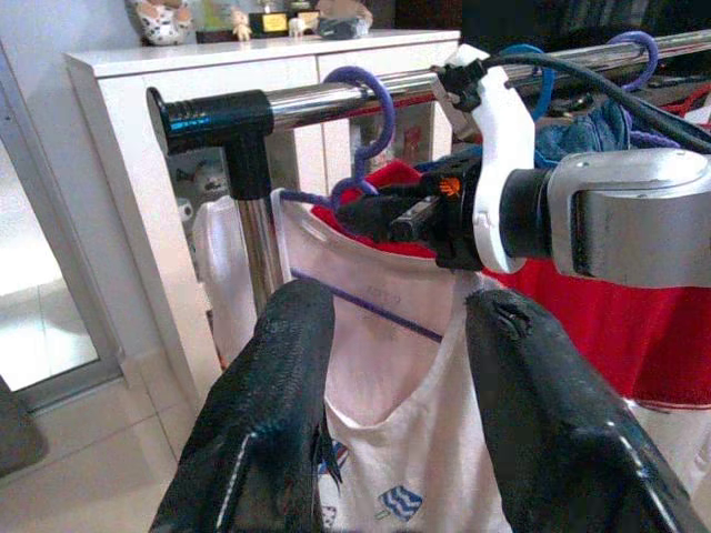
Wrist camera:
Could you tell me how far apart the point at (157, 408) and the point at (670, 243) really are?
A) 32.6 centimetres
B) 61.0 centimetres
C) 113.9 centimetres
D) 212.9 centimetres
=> C
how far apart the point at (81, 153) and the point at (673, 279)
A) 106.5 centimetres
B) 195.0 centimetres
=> A
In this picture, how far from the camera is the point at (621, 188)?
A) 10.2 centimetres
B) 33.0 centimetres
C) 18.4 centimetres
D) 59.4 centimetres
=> C
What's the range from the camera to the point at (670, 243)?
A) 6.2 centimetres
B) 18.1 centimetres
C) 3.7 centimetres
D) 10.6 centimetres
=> B
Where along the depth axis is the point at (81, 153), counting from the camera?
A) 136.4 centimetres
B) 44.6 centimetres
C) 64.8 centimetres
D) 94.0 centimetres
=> D
